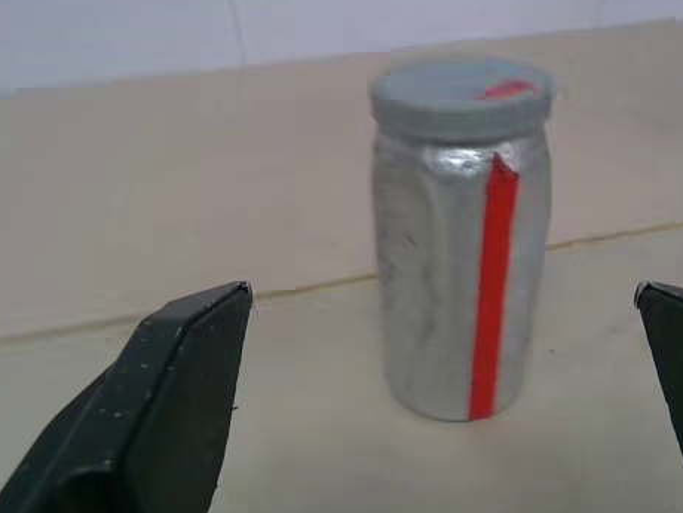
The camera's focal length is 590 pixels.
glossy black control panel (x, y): No glossy black control panel in view.
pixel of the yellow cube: Not visible.
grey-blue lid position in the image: (465, 94)
